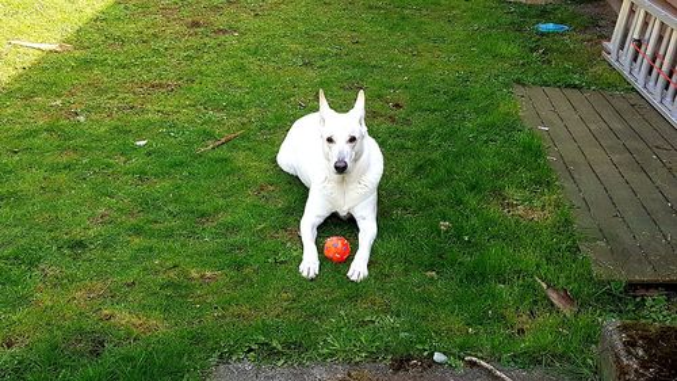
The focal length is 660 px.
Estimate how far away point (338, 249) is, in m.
4.49
